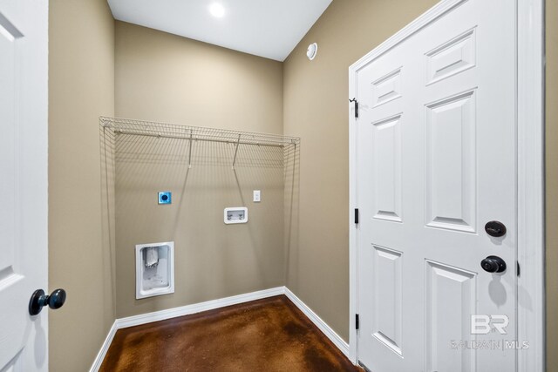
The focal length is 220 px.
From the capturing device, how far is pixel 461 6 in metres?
0.97

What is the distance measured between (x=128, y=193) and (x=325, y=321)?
6.66 feet

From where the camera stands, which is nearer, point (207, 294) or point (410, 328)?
point (410, 328)

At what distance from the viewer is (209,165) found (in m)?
2.26

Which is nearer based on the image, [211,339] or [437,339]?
[437,339]

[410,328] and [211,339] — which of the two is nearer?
[410,328]

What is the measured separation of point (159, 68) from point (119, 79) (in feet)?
1.14

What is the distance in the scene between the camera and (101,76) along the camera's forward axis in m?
1.63

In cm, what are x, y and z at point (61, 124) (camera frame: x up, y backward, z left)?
(31, -111, 108)

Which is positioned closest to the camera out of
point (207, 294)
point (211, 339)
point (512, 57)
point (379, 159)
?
point (512, 57)

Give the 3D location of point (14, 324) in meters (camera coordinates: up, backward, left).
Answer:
(-0.34, -0.55, 0.66)

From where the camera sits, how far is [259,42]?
2260 millimetres

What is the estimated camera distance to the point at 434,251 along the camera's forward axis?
109cm

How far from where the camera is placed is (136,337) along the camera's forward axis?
1832 mm

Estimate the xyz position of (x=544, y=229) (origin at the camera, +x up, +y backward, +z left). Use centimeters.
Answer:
(-15, -77, -91)

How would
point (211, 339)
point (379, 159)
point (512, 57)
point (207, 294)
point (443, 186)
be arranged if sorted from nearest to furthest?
point (512, 57), point (443, 186), point (379, 159), point (211, 339), point (207, 294)

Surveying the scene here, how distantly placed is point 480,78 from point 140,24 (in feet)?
8.47

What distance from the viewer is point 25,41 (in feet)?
2.02

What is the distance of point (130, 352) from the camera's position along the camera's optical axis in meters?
1.67

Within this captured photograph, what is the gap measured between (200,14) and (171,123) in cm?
96

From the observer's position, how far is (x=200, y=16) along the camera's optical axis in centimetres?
192

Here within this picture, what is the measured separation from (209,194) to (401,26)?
198 cm

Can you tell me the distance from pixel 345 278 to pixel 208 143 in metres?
1.75
